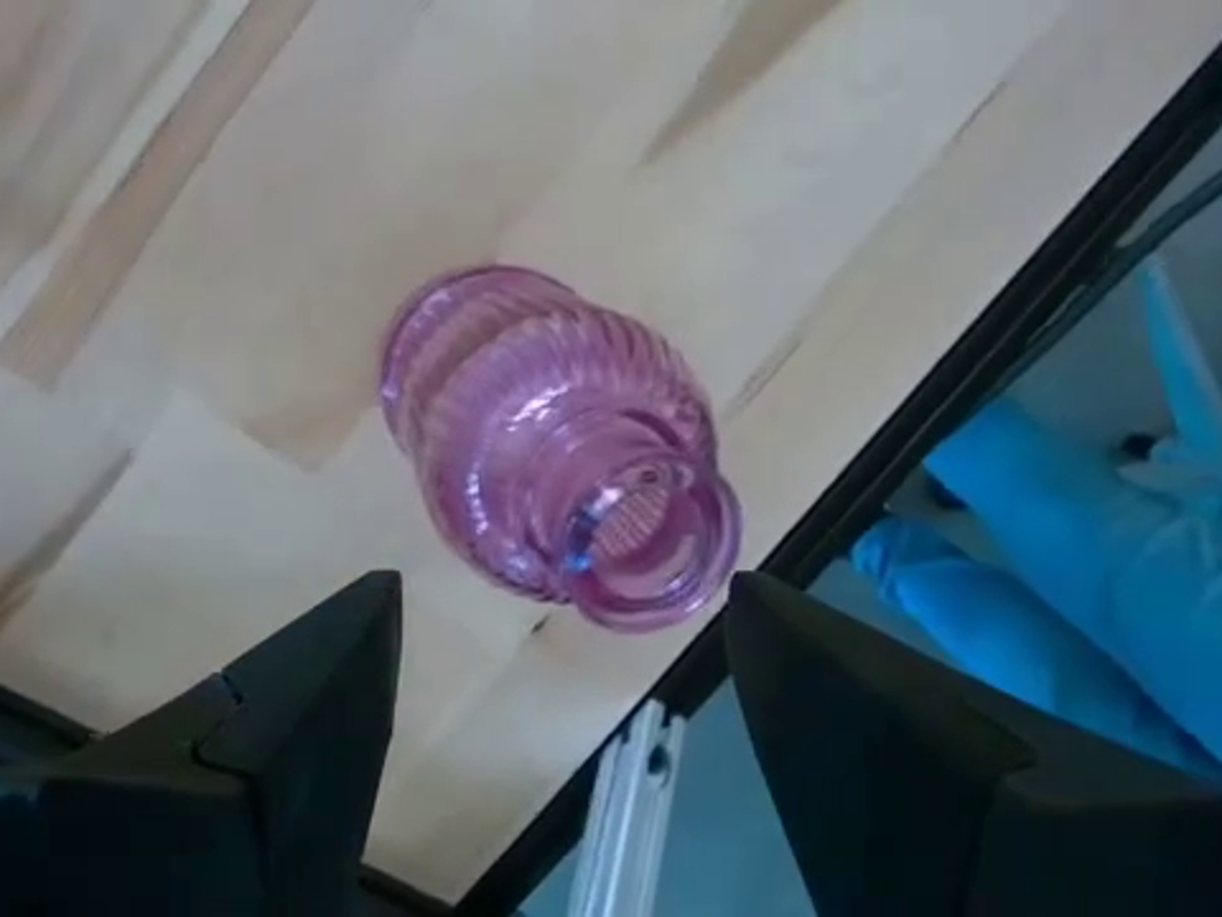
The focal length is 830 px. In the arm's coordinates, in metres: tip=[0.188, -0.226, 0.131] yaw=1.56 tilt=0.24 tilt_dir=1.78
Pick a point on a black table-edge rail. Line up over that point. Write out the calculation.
Black table-edge rail: pixel (905, 408)
Going straight down, the gripper lands at: (516, 522)
Gap right in the picture ≈ 0.161 m
Gap up in the picture ≈ -0.013 m (measured parallel to the ground, though from here the point appears above the landing spot)
Picture right, in the arm's axes = (cos(yaw), sin(yaw)) = (cos(1.56), sin(1.56)) = (0.011, 1.000)
Picture up, in the arm's axes = (-sin(yaw), cos(yaw)) = (-1.000, 0.011)
Move = gap right · picture right + gap up · picture up = 0.161 · (0.011, 1.000) + (-0.013) · (-1.000, 0.011) = (0.015, 0.161) m
Goal = tip + move = (0.188, -0.226) + (0.015, 0.161) = (0.203, -0.065) m
Distance to move = √(0.015² + 0.161²) = 0.162 m
Lined up already (within 0.02 m)? 0.162 ≥ 0.02, so no
